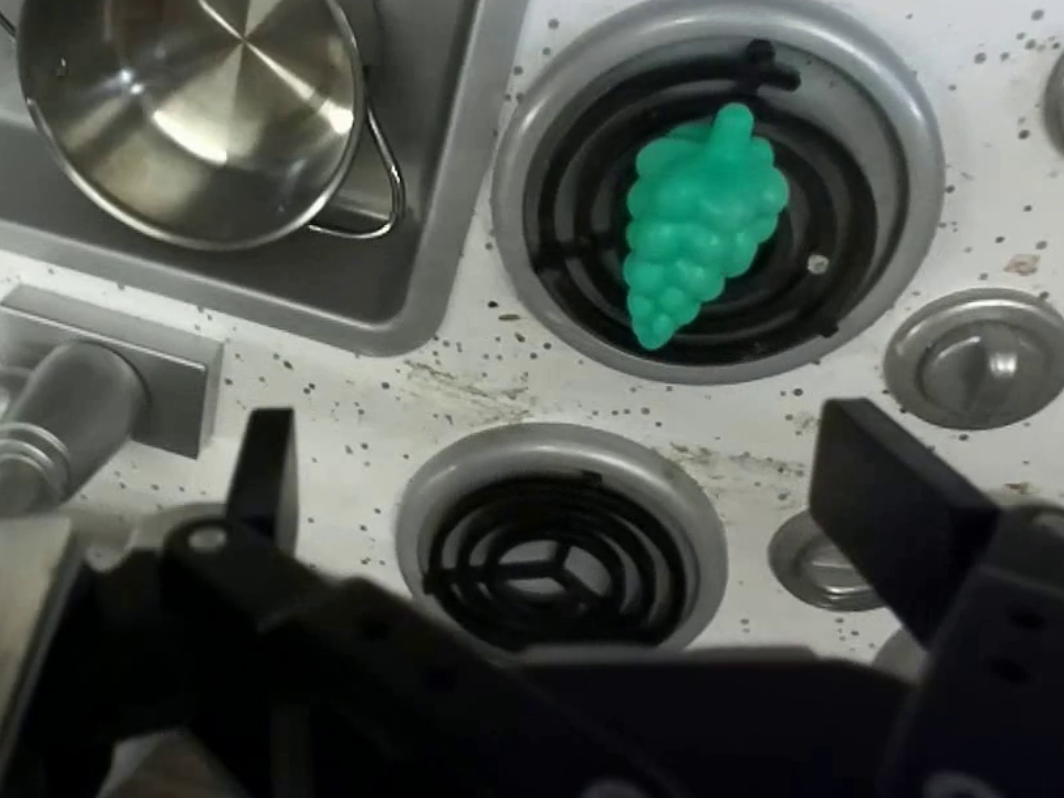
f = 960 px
1. camera to the grey sink distance pls
In cm, please. Roughly is fine.
32 centimeters
2. From this vantage point, how far off is the white stove in cm? Roughly is fine.
29 centimeters
3. Compute the depth of the shiny steel pot in camera coordinates. In cm, please. Roughly is fine.
38 centimeters
